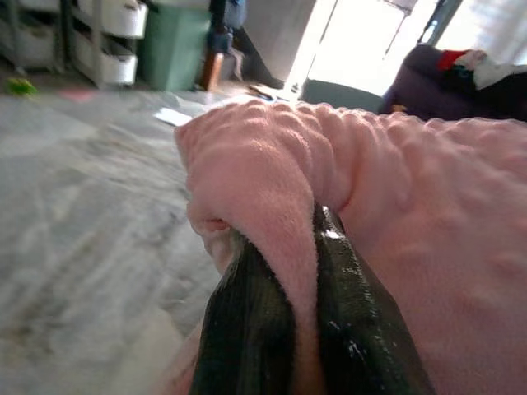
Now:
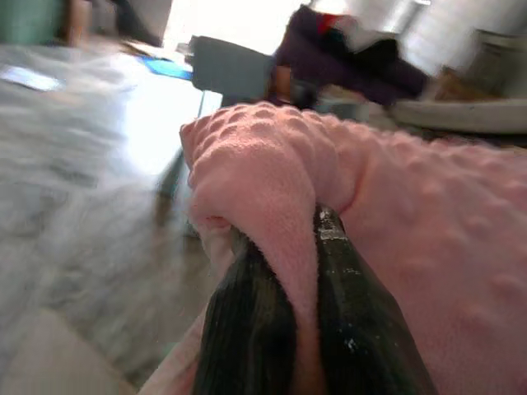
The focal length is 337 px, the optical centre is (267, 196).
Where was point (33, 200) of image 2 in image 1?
[162, 215]
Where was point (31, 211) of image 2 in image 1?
[160, 224]
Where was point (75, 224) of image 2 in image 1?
[191, 239]
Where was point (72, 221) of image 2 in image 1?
[189, 236]
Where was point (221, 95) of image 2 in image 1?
hidden
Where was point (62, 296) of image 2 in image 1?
[174, 300]
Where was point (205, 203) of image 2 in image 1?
on the gripper
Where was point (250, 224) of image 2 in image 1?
on the gripper
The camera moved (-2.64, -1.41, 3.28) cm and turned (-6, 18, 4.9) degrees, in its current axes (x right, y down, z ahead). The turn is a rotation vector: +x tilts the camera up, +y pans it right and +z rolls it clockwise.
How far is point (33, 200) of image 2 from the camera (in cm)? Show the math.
Match in image 1: (162, 215)
Lens distortion: small
With the camera's turn undone = (162, 215) rotated by (6, -18, -4.9) degrees = (30, 195)
Parallax in y = 195 - 200 = -5 px, too small to triangulate
Depth by eye ≈ 96.4 cm
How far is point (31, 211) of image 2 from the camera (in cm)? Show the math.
Match in image 1: (160, 224)
Lens distortion: small
With the camera's turn undone = (160, 224) rotated by (6, -18, -4.9) degrees = (29, 206)
Parallax in y = 206 - 211 = -5 px, too small to triangulate
Depth by eye ≈ 93.6 cm
